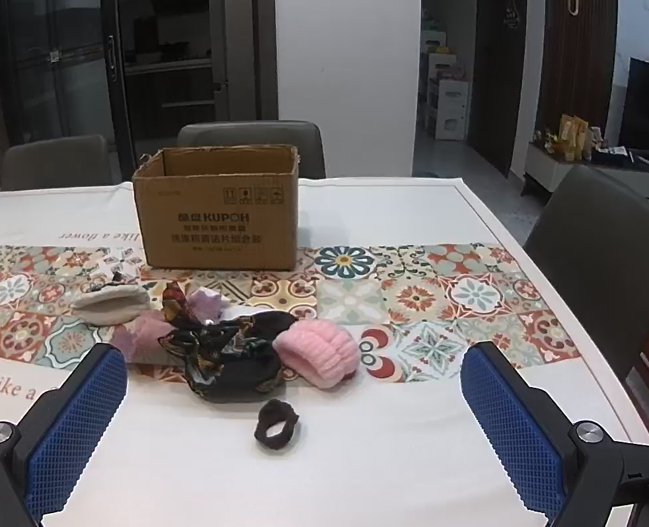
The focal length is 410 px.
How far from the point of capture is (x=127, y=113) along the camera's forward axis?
1.686 m

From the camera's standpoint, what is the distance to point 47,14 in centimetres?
135.0

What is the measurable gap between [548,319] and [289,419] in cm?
38.4

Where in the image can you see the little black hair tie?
(276, 424)

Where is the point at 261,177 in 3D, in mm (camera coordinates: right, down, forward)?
(-83, -113, 527)

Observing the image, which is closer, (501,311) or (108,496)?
(108,496)

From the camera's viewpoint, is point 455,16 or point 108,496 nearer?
point 108,496

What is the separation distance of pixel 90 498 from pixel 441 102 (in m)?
3.952

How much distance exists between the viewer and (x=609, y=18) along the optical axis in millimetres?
1967

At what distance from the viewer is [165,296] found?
451 millimetres

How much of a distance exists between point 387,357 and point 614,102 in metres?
3.096

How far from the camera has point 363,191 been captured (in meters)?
0.873

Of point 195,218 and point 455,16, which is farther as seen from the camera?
point 455,16

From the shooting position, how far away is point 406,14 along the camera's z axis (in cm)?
141.7

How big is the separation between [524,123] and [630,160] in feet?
2.918

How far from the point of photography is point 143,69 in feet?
10.373

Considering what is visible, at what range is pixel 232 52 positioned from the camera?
65.76 inches

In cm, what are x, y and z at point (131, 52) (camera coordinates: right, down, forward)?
(-190.6, -208.3, 333.2)

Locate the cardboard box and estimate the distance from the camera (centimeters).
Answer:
[219, 213], 55.3 centimeters
